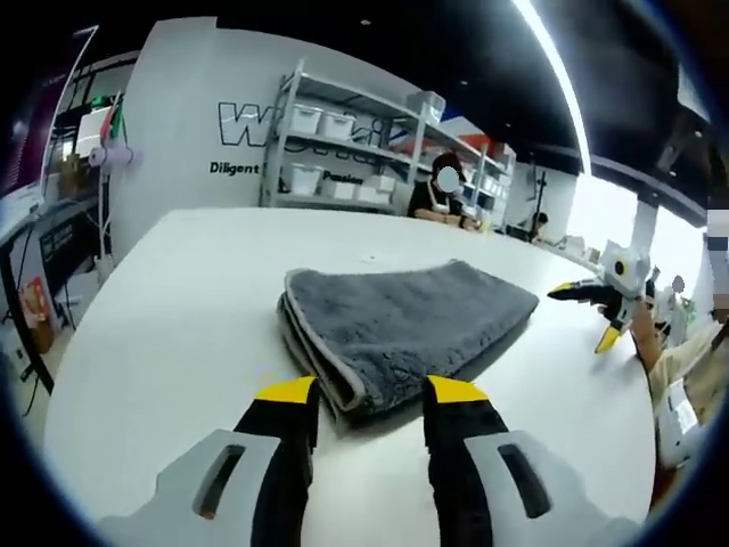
Estimate, in the real 3D scene, the distance from the white table seen at [171, 319] to the person seen at [439, 192]. Answer in metres. Digits only.
=> 1.757
Tell me: the person seen at [439, 192] or the white table seen at [171, 319], which is nearer the camera?
=> white table
I want to know how far the grey towel seen at [408, 323] is from the camera. Answer in metres. Digits only.
=> 0.208
Tell me the distance from the camera to pixel [449, 181]. Answer in metres. Digits only.
=> 1.603
